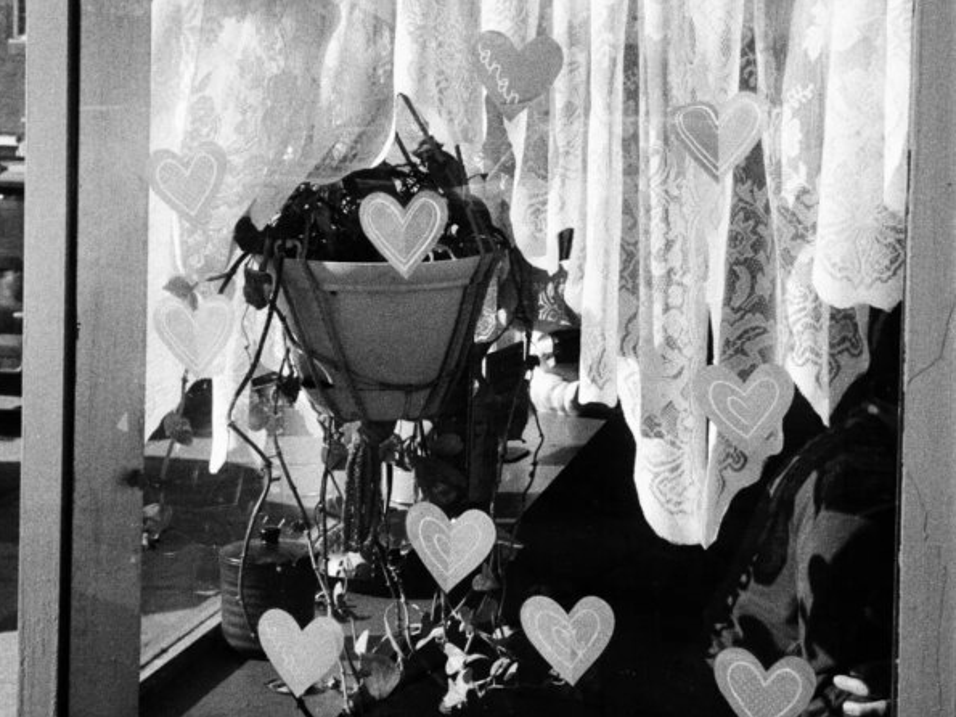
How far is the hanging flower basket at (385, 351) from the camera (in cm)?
252.7
